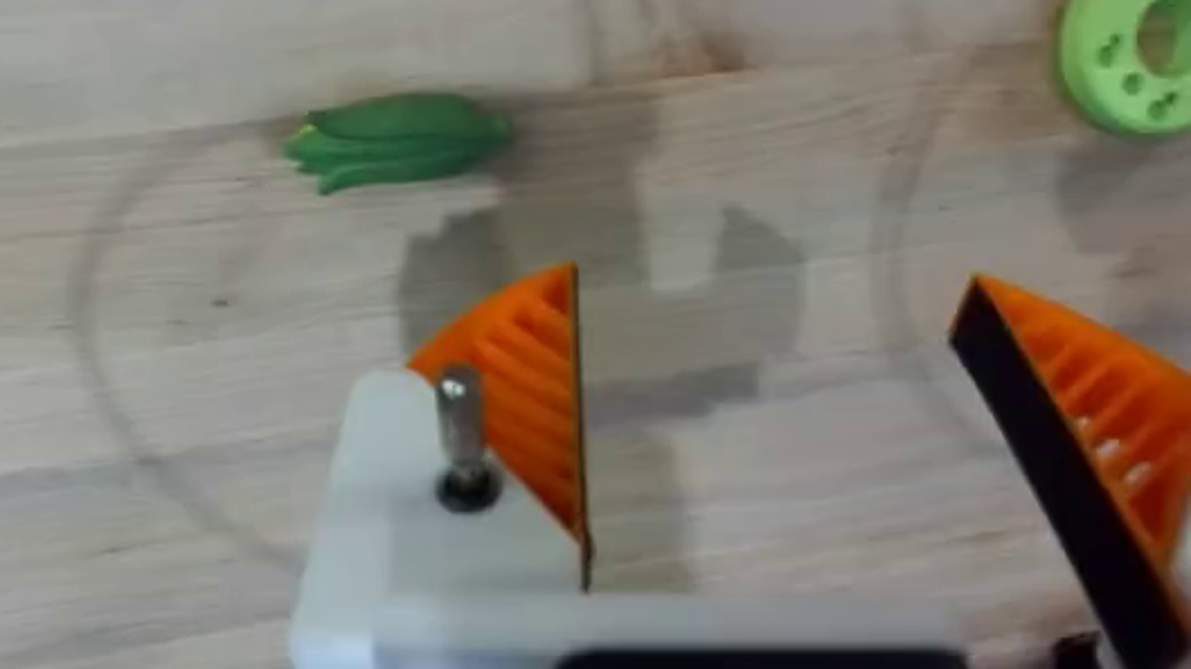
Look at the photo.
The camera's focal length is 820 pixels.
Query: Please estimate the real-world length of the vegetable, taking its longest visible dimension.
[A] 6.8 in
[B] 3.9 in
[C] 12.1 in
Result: [B]
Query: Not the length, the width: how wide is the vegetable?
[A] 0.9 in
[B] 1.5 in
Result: [B]
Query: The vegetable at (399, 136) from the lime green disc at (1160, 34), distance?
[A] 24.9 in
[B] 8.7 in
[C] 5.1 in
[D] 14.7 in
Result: [D]
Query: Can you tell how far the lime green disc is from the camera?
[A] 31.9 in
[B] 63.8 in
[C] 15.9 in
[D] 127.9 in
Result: [C]
